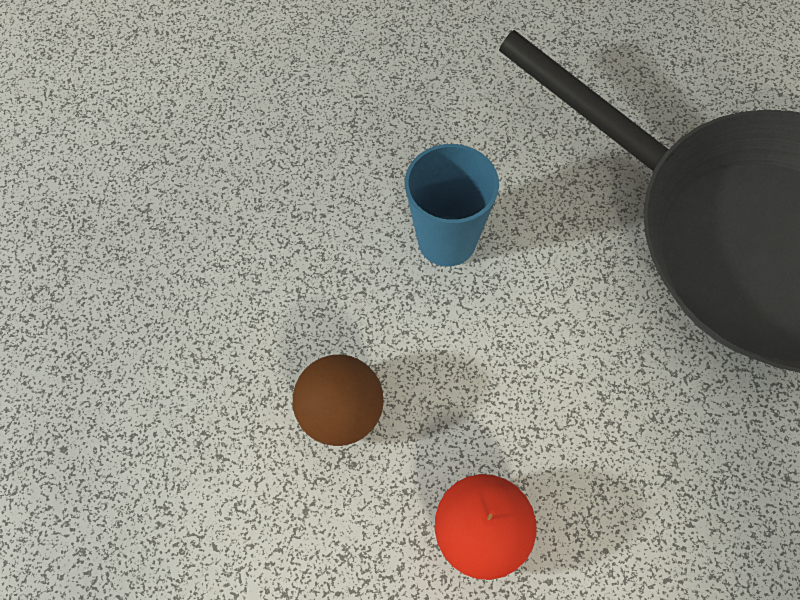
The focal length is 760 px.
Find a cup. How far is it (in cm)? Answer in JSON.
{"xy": [450, 196], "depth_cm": 63.5}
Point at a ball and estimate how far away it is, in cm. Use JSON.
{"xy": [337, 400], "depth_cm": 52.5}
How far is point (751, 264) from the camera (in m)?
0.633
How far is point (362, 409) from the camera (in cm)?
53.1
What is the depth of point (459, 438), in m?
0.579
